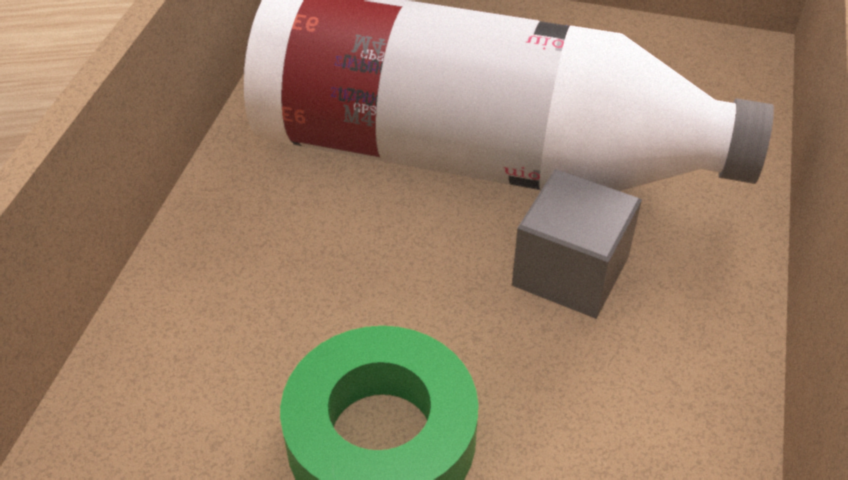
Q1. distance from camera to the block seen at (574, 242)?
[1] 33.5 cm
[2] 22.5 cm
A1. 1

Q2. Along the viewing direction, how far away is the bottle seen at (487, 96)?
[1] 71.2 cm
[2] 35.6 cm
A2. 2

Q3. How far does the camera sit from the point at (733, 48)?
[1] 46.1 cm
[2] 22.5 cm
A3. 1

Q4. From the camera, how far is the point at (26, 313)?
[1] 10.6 cm
[2] 18.2 cm
[3] 31.3 cm
A4. 3

Q5. What's the distance from my viewpoint to the point at (778, 102)?
[1] 26.4 cm
[2] 43.5 cm
A5. 2

